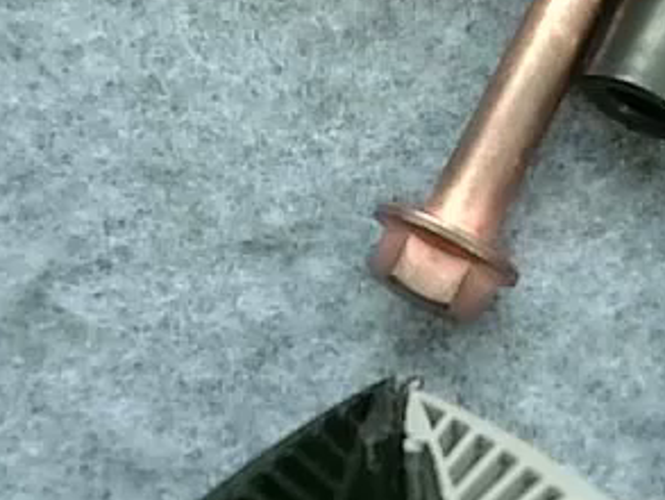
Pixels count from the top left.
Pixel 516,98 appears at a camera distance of 13.2 cm.
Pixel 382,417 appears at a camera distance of 12.4 cm.
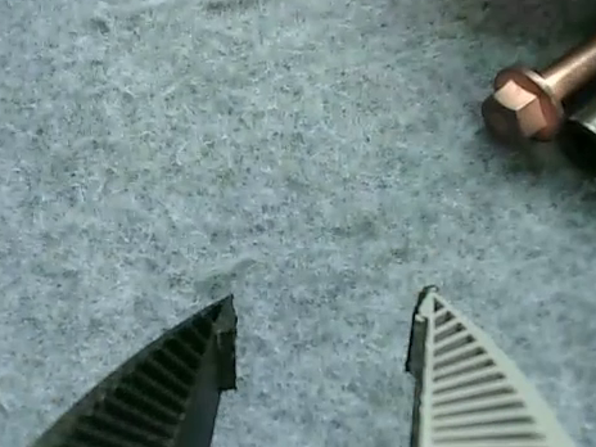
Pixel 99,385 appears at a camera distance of 9.9 cm.
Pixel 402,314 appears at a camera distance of 14.6 cm.
